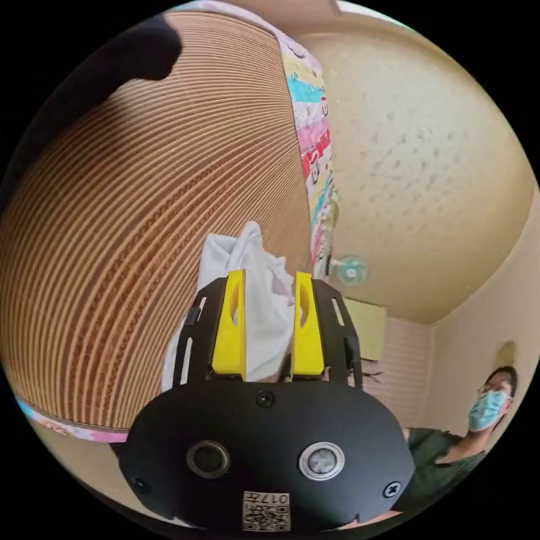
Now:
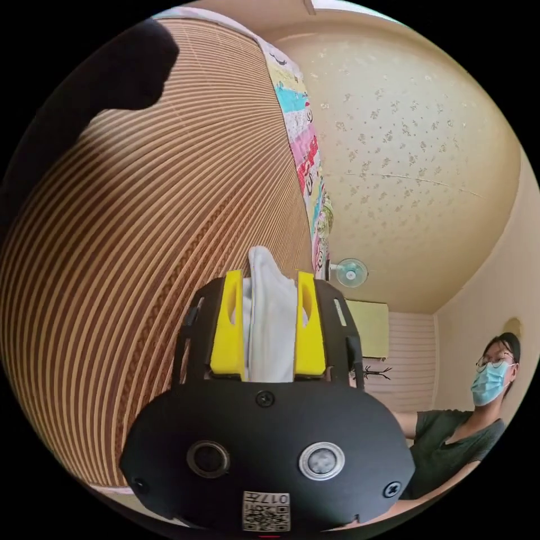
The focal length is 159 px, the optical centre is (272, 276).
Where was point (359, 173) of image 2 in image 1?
[369, 172]
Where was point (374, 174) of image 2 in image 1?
[385, 175]
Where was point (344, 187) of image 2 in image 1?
[353, 183]
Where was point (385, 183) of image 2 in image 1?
[394, 183]
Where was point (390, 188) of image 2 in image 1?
[399, 190]
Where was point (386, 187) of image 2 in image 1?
[395, 188]
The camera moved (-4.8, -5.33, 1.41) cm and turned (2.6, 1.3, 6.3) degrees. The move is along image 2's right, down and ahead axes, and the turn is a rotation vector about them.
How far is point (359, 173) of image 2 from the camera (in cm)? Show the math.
Same point in image 1: (369, 172)
Lens distortion: too large to triangulate
Depth ≈ 118.0 cm
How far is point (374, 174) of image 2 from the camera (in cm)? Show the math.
Same point in image 1: (385, 175)
Lens distortion: too large to triangulate
Depth ≈ 112.7 cm
